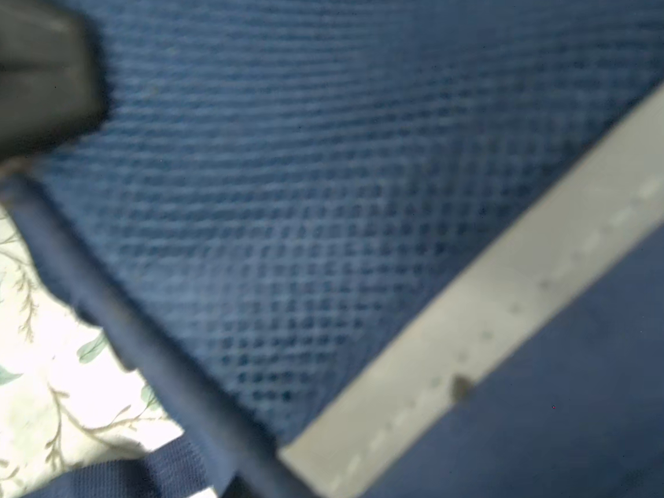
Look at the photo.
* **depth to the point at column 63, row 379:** 20 centimetres
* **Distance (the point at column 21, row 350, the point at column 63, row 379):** 3 centimetres
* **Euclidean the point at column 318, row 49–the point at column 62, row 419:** 21 centimetres
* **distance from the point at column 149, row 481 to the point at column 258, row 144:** 17 centimetres
